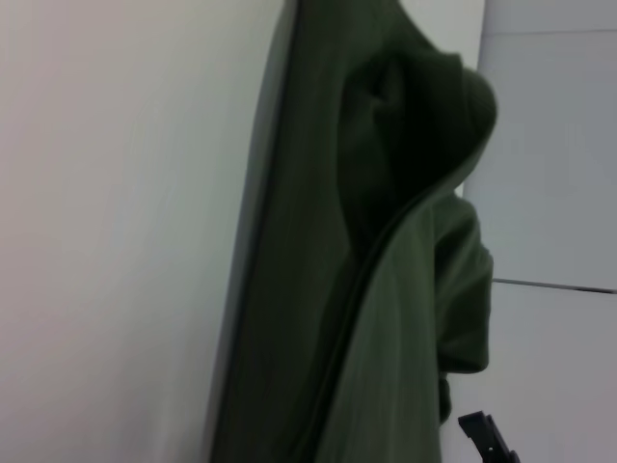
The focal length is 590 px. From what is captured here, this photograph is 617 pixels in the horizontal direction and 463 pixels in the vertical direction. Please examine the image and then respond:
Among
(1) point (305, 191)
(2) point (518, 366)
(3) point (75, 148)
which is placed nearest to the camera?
(3) point (75, 148)

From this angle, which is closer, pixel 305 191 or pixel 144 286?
pixel 144 286

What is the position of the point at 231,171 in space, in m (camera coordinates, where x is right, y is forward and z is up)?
(-0.023, 0.196, 0.021)

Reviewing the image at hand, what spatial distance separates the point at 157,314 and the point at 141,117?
0.05 meters

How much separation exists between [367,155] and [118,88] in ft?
0.39

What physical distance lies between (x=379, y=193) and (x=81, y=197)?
0.447ft

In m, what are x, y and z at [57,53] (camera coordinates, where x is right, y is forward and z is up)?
(-0.051, 0.125, 0.038)

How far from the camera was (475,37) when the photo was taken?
843mm

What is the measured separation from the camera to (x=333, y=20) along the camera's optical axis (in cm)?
22.5

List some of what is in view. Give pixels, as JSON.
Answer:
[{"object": "shirt", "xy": [366, 288]}]

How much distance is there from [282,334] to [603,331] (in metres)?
0.68

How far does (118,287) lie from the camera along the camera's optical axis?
147mm

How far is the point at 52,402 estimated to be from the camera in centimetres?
13.0

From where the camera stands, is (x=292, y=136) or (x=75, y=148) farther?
(x=292, y=136)

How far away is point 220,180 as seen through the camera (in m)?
0.19

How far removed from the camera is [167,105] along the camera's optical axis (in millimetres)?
162

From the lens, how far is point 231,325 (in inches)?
8.05

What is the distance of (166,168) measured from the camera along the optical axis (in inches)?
6.40
